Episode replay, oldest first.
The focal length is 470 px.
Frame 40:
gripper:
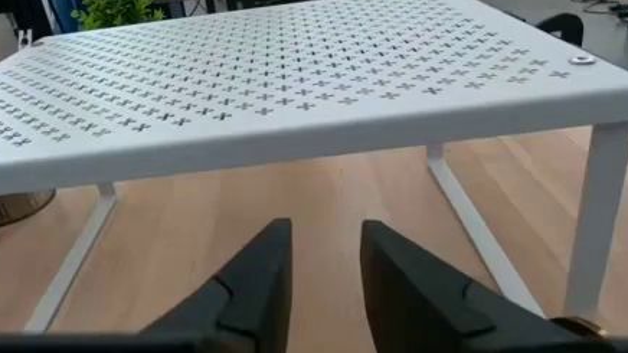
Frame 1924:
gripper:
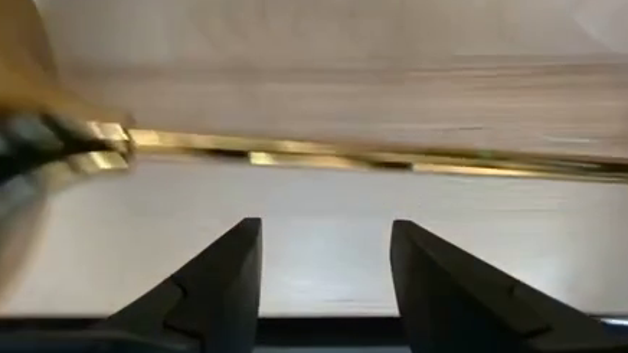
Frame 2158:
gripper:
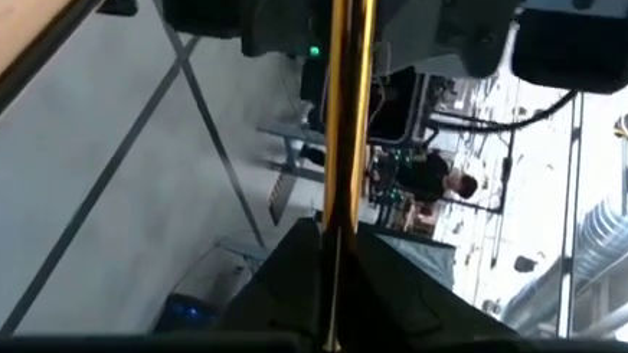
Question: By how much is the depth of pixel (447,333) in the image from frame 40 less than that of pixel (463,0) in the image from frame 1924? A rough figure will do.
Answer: 4 centimetres

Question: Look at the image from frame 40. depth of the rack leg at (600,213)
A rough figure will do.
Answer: 20 centimetres

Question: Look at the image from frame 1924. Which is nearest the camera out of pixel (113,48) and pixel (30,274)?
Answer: pixel (113,48)

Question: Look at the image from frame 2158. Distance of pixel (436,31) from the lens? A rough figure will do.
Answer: 17 centimetres

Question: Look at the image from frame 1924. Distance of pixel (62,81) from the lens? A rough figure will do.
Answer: 11 centimetres

